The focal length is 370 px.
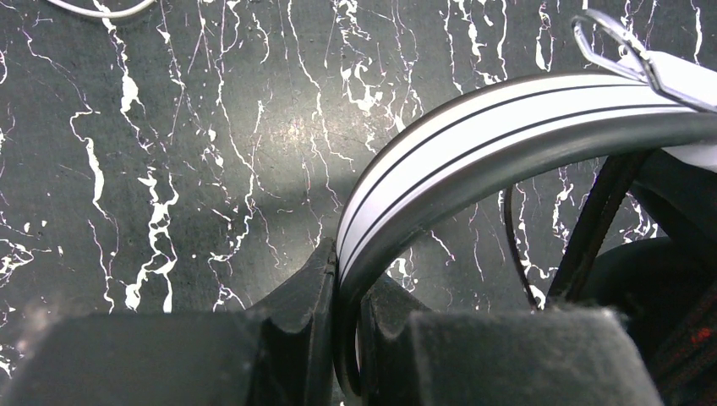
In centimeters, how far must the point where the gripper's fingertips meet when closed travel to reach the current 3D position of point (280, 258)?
18.3

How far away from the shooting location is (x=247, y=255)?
1.028ft

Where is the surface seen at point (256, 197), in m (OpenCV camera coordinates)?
(-0.081, -0.008, 0.311)

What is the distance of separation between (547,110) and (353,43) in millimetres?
268

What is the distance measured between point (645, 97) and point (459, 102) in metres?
0.040

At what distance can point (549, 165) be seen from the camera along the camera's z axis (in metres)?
0.074

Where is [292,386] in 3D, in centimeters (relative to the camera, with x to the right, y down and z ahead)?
(-0.8, 2.5, 5.0)

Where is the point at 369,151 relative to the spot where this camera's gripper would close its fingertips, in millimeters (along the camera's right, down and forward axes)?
(18, -67, 178)

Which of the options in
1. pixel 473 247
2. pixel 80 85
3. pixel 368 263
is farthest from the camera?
pixel 473 247

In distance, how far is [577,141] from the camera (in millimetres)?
73

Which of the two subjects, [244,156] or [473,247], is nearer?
[244,156]

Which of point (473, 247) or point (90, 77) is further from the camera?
point (473, 247)

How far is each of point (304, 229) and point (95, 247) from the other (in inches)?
6.58

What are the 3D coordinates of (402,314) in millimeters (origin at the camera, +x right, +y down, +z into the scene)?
(11, 23, 77)

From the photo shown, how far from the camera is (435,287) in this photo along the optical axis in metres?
0.353

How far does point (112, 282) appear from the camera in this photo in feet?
0.961

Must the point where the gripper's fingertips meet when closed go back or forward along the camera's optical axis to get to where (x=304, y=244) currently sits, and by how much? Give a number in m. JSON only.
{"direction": "forward", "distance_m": 0.174}

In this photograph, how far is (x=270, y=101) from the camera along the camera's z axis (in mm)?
306

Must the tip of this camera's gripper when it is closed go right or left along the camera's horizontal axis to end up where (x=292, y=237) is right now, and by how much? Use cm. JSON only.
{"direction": "left", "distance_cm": 4.9}

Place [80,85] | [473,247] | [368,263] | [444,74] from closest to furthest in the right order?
[368,263] → [80,85] → [444,74] → [473,247]

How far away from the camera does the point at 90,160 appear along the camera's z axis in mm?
282

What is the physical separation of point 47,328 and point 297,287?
1.000 feet

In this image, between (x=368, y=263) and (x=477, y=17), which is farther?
(x=477, y=17)

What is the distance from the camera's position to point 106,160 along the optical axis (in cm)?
28.4

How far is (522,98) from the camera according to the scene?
0.087 meters

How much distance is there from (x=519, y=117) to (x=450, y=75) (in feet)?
0.918

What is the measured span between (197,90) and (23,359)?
0.252m
